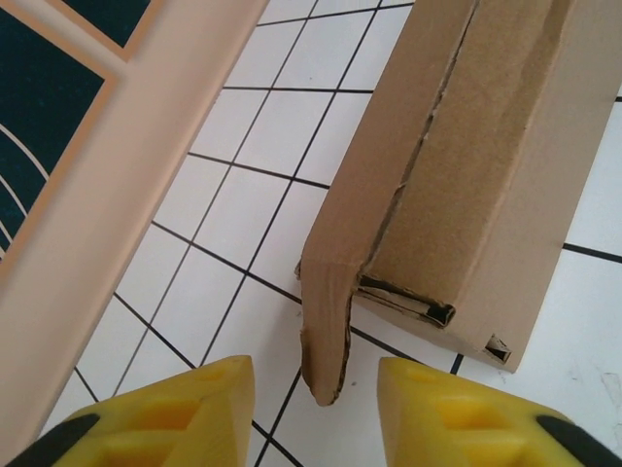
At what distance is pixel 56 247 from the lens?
17.92 inches

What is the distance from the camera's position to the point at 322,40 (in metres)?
0.425

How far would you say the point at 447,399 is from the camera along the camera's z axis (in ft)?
0.233

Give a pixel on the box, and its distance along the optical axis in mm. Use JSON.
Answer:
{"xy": [486, 165], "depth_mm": 99}

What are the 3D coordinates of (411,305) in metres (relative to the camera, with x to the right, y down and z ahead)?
(0.026, 0.018, 0.098)

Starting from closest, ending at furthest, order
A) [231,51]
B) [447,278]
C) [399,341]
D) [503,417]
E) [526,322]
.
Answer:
1. [503,417]
2. [447,278]
3. [526,322]
4. [399,341]
5. [231,51]

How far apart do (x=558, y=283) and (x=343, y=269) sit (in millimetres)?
179

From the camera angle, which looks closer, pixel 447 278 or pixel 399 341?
pixel 447 278

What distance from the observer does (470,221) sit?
3.81 inches

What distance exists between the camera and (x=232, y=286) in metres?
0.363

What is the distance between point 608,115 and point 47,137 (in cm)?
50.9

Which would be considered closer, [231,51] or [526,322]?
[526,322]

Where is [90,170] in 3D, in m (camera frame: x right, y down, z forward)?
(-0.262, -0.078, 0.459)

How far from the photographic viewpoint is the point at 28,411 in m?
0.479

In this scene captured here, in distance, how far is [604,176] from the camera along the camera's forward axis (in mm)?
222

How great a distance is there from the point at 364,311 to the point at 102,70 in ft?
1.332

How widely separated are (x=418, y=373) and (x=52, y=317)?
1.717ft

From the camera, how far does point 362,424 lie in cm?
24.9
